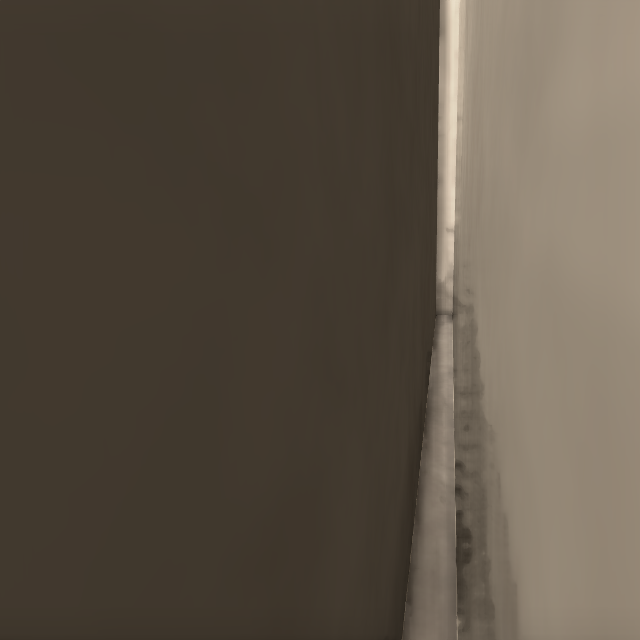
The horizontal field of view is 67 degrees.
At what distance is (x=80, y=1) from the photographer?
93 mm

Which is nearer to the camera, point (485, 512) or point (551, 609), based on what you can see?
point (551, 609)

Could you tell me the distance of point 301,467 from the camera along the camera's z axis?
0.797 feet

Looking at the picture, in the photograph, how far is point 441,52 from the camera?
2.590 metres

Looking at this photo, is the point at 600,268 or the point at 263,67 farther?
the point at 263,67

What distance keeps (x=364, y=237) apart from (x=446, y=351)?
2027 mm

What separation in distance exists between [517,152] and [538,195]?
67mm

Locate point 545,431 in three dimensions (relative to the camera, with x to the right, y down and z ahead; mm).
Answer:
(70, 34, 148)

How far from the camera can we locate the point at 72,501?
0.094 metres

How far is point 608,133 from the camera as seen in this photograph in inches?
3.72

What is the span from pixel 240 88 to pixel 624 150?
4.86 inches

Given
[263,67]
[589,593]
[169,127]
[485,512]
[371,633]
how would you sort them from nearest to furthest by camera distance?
[589,593]
[169,127]
[263,67]
[485,512]
[371,633]

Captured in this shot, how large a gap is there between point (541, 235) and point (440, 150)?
9.172 feet

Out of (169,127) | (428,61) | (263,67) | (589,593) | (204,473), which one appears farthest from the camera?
(428,61)

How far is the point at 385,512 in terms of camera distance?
59.9cm

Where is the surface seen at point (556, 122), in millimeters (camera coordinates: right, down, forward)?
(70, -58, 141)

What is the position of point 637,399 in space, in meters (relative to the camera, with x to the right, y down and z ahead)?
(0.051, 0.013, 0.078)

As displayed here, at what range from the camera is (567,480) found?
0.121 m

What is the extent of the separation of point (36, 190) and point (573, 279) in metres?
0.118

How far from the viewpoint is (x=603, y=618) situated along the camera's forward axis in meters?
0.092

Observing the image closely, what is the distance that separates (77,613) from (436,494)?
130.3 centimetres

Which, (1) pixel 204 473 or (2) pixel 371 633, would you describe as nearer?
(1) pixel 204 473

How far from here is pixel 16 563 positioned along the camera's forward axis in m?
0.082
